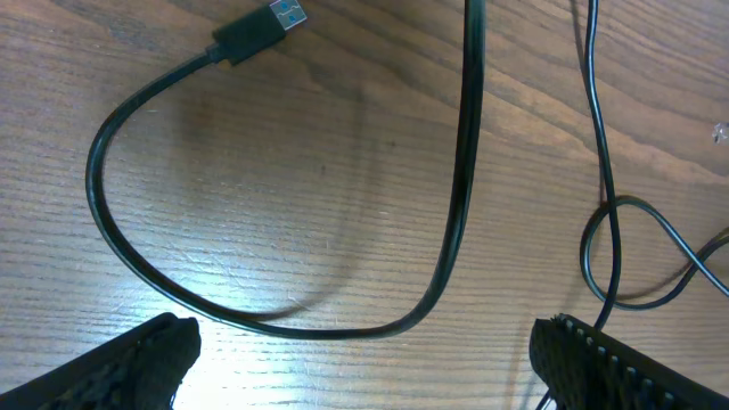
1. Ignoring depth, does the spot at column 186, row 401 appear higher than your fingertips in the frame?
No.
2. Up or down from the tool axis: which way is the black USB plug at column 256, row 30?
Go up.
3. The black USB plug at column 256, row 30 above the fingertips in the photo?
Yes.
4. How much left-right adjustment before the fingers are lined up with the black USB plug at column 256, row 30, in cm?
Best guess: 4.7 centimeters to the left.
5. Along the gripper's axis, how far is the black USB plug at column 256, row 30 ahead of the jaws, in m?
Roughly 0.104 meters ahead of the tips.
